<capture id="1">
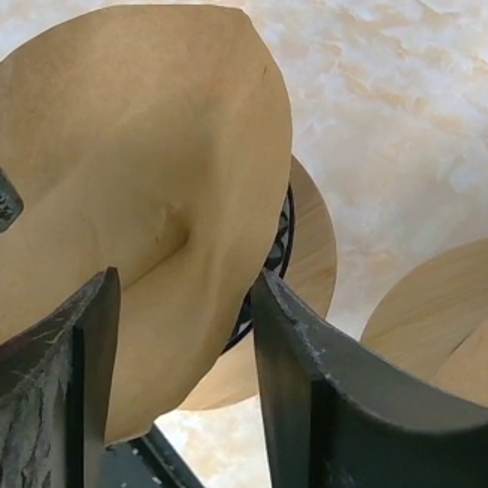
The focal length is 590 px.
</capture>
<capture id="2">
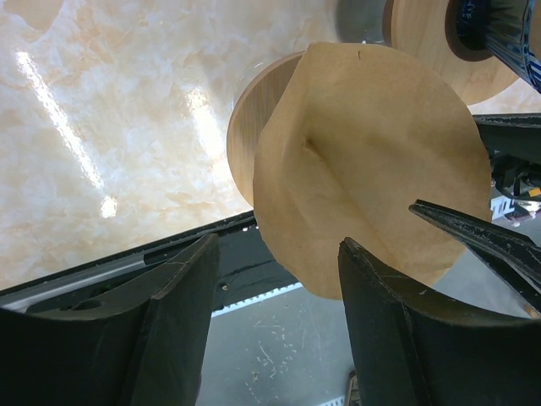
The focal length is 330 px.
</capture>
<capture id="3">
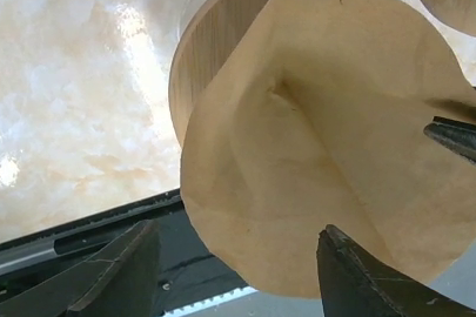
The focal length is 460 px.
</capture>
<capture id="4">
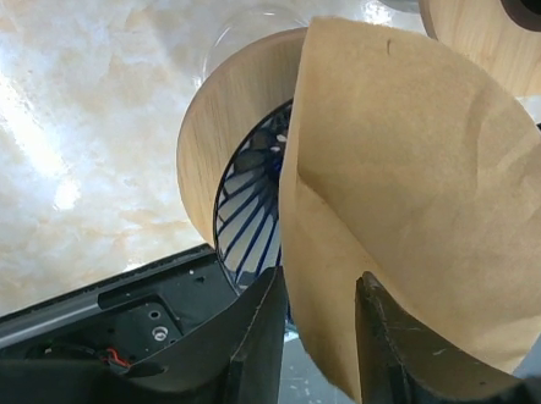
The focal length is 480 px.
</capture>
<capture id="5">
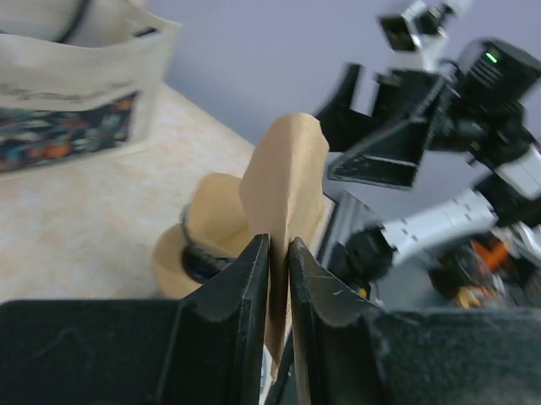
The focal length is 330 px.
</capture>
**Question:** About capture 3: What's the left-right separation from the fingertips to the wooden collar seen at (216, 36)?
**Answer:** Left: 0.009 m

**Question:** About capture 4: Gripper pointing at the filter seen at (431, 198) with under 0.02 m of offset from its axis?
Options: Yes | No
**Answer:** No

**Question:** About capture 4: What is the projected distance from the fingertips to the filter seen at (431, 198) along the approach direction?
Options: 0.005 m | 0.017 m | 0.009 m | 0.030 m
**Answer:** 0.030 m

